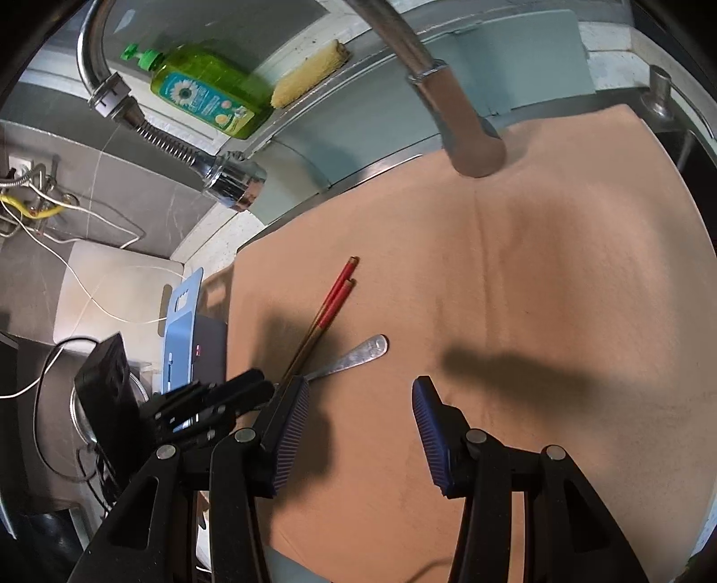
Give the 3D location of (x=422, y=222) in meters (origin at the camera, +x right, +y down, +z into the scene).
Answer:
(0.048, -0.069, 0.202)

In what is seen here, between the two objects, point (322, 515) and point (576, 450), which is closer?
point (576, 450)

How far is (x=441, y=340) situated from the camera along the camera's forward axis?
6.90 inches

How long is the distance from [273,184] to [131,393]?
0.961ft

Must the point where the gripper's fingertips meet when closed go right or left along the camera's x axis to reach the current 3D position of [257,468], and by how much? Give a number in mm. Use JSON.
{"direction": "left", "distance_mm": 30}

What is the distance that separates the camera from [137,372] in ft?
2.20

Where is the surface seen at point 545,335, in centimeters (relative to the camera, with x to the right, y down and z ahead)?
(10.8, 1.4, 13.5)

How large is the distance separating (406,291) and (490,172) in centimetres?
11.3

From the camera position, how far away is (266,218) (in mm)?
385

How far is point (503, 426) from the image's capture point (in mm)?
138

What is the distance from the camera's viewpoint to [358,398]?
0.670 feet

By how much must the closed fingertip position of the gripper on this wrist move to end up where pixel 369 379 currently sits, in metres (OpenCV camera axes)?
(0.006, 0.014, 0.073)

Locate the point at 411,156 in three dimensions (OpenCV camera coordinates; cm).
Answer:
(5.5, -16.7, 26.2)

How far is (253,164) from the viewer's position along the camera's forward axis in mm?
213

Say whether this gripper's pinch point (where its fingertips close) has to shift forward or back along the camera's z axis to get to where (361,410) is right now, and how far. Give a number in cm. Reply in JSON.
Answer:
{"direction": "forward", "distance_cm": 7.1}

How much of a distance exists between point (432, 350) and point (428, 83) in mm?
160

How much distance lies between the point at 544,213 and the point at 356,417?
0.20m

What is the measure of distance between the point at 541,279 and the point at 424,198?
11.2 cm

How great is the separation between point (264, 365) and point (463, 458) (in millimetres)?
256

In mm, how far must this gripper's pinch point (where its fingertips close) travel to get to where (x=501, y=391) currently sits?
84

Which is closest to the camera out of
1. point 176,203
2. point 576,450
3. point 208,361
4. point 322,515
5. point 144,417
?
point 576,450

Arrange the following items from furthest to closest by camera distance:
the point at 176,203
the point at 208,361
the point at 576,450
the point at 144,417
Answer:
the point at 176,203, the point at 208,361, the point at 144,417, the point at 576,450

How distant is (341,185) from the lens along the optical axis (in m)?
0.32

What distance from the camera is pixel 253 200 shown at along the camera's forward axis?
0.23m

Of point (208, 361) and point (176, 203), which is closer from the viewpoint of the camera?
point (208, 361)

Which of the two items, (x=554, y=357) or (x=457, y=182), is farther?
(x=457, y=182)

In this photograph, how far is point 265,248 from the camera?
0.34 m
